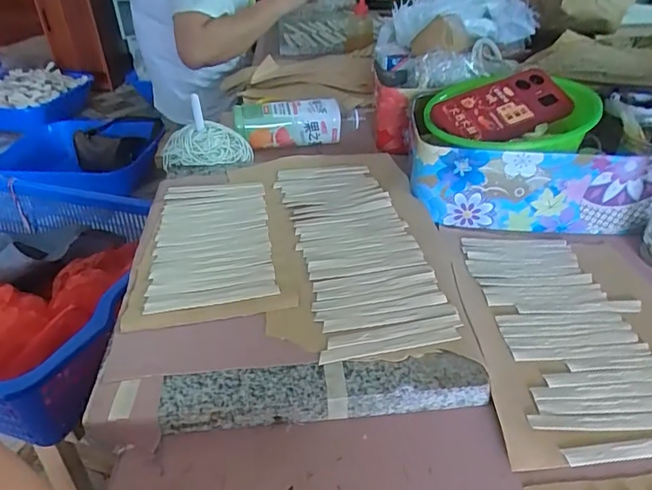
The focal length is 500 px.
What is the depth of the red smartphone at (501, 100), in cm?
60.7
